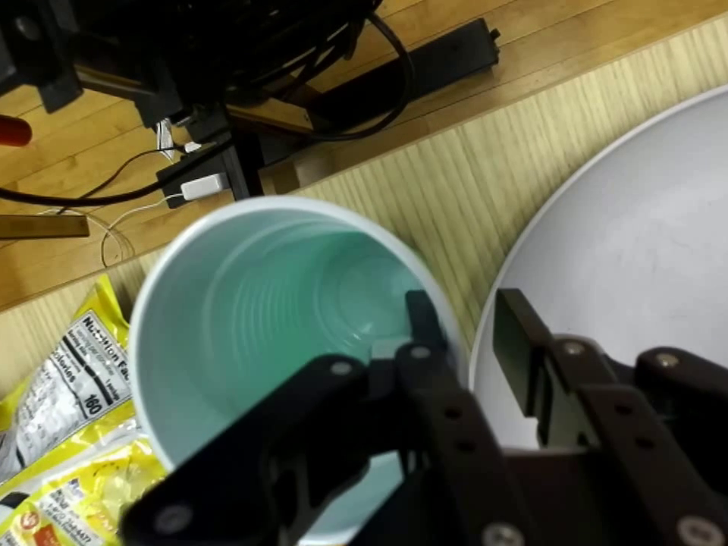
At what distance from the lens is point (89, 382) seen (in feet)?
0.873

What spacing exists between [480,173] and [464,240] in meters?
0.030

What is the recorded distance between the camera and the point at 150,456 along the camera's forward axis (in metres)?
0.259

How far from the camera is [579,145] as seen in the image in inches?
9.33

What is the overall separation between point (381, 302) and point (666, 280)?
0.122 meters

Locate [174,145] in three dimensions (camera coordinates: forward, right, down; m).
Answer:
(1.070, -0.366, -0.246)

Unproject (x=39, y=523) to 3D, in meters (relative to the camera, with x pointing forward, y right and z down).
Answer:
(0.263, -0.153, 0.119)

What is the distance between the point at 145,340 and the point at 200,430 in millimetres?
35

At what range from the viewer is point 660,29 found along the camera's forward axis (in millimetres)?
856

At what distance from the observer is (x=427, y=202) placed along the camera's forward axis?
0.254 meters

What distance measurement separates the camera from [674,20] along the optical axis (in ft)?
2.792

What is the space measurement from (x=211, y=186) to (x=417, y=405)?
922mm

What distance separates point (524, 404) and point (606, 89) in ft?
0.507

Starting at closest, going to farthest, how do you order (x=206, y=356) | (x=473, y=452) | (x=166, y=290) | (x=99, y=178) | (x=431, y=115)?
(x=473, y=452) → (x=166, y=290) → (x=206, y=356) → (x=431, y=115) → (x=99, y=178)

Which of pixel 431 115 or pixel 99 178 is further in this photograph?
pixel 99 178

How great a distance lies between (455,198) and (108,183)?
1.102m

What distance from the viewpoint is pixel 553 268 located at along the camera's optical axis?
24.1 centimetres

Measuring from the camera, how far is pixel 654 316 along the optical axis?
23.7 centimetres

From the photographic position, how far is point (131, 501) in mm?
256

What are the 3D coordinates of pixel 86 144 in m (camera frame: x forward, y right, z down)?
(1.176, -0.588, -0.272)

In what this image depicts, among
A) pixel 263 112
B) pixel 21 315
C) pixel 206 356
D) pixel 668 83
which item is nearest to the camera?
pixel 206 356

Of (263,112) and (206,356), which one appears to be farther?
(263,112)

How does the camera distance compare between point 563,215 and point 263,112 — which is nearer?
point 563,215
